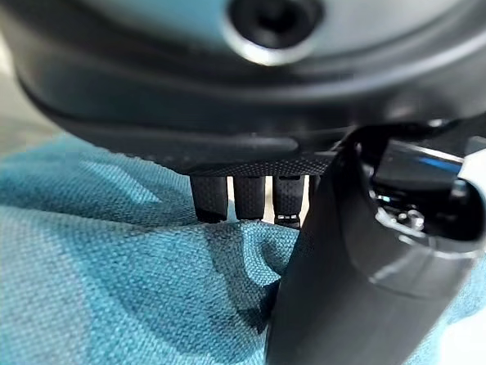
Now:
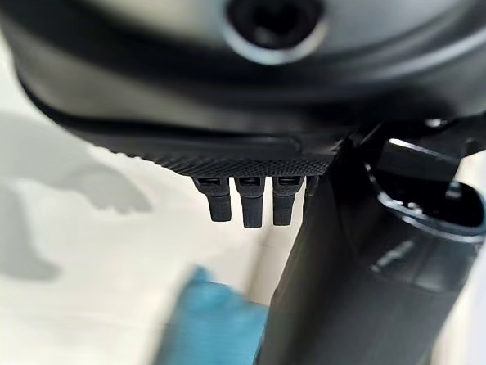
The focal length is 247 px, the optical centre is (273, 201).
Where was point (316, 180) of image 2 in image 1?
on the gripper
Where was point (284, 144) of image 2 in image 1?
on the gripper
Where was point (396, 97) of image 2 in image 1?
on the gripper
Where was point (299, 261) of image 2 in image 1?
on the gripper
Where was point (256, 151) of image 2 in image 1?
on the gripper
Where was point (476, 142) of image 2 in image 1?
on the gripper
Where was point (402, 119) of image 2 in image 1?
on the gripper
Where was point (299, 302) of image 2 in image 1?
on the gripper
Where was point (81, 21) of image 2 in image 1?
on the gripper
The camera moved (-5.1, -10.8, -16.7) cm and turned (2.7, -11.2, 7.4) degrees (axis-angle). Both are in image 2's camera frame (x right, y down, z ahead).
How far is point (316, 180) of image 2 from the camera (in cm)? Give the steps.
In image 1: it moves with the camera, so can't triangulate
Depth ≈ 12.1 cm
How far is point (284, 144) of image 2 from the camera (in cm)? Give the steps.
In image 1: it moves with the camera, so can't triangulate
Depth ≈ 6.2 cm
